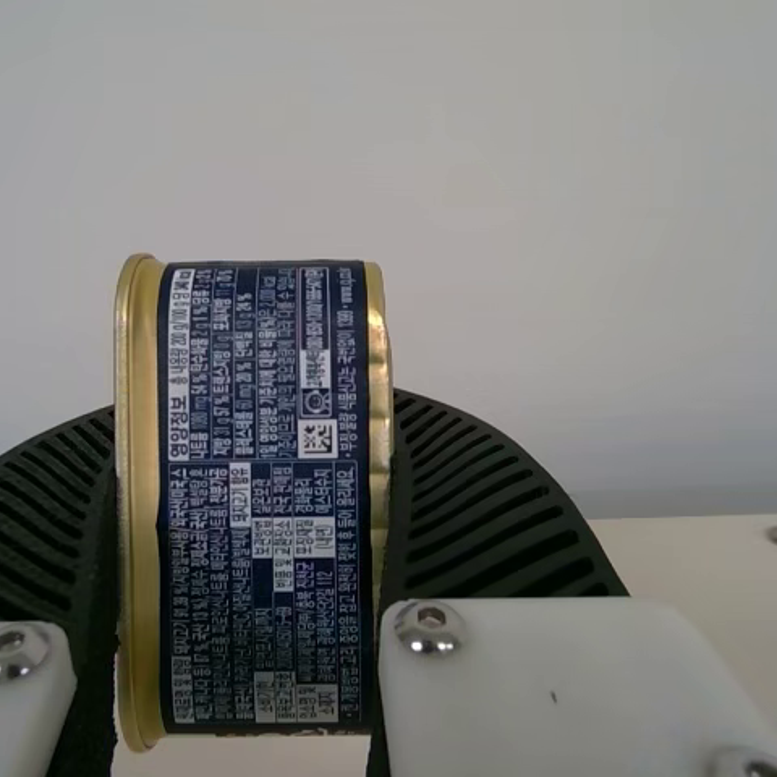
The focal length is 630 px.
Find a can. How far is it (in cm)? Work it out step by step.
Location: (254, 387)
Endpoints: (254, 263), (254, 732)
Span in pixels = 732 - 263 = 469 px
True span ≈ 7.6 cm
Distance from the camera = focal length · true span / span in pixels = 630 · 7.6 / 469 = 10.2 cm
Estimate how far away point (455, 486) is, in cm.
9.7
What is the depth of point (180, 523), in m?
0.101
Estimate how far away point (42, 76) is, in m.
0.320
